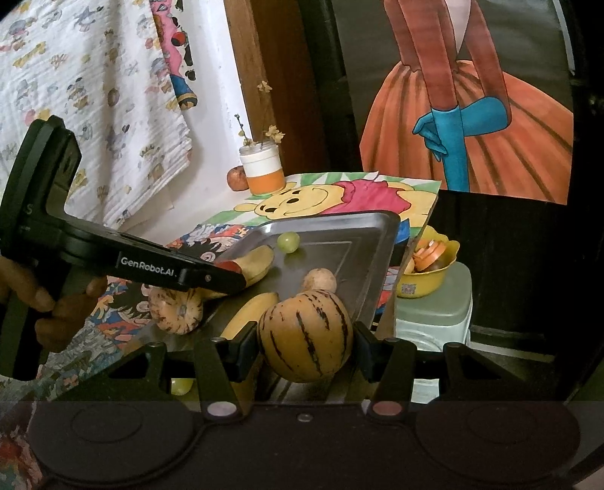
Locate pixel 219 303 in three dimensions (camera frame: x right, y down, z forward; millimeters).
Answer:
(-83, 43, 266)

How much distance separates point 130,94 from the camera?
410mm

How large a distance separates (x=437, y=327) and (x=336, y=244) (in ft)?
1.295

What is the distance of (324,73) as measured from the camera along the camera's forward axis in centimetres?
66.4

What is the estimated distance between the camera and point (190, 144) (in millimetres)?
549

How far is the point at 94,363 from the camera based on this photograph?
8.29 inches

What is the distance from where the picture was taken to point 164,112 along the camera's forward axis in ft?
1.556

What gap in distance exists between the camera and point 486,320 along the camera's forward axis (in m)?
0.790

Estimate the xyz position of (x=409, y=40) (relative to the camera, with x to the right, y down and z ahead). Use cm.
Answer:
(25.5, -53.5, 49.8)

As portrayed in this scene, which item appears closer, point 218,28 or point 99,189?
point 99,189

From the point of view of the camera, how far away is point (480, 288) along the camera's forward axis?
74.9 cm

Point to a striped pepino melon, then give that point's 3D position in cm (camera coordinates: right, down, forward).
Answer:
[305,336], at (0.0, 3.3, 12.1)

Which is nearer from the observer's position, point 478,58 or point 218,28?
point 478,58

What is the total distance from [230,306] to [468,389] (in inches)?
9.17

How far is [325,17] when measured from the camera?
0.558m

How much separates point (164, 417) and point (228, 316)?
204mm

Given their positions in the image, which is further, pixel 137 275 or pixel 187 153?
pixel 187 153

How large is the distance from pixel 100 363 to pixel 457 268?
2.447ft
